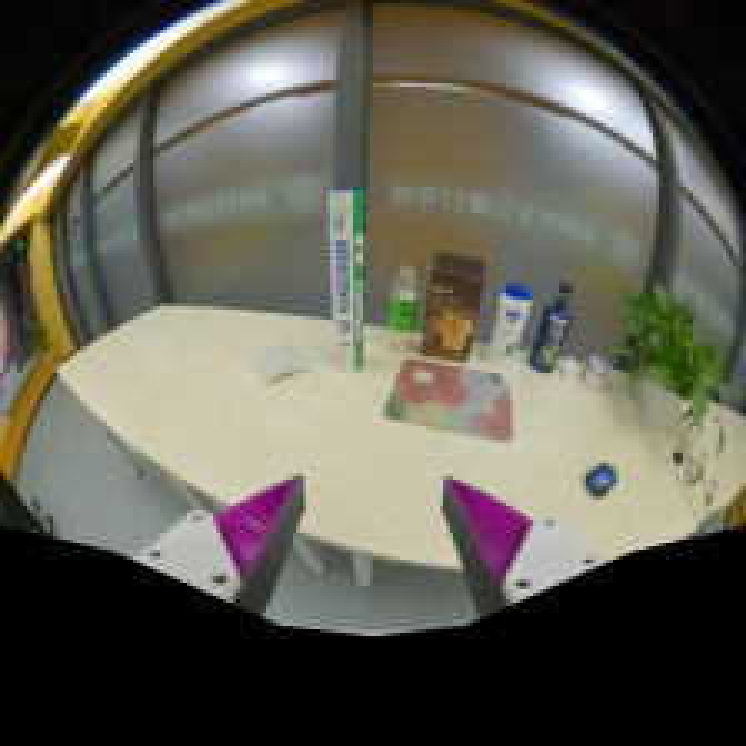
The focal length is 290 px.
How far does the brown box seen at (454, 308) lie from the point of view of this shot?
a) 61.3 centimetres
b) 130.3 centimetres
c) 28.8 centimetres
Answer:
a
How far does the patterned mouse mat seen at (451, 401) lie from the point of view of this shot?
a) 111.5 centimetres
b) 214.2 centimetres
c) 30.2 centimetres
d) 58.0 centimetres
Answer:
d
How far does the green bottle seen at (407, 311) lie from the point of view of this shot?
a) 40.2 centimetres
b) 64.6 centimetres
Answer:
b
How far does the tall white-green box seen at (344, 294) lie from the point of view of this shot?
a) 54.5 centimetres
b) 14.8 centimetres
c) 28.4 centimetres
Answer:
a
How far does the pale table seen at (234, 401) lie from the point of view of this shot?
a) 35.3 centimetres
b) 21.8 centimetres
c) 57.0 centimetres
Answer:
c
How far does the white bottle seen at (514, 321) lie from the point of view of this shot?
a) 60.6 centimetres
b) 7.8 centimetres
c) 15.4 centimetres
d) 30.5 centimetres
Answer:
a
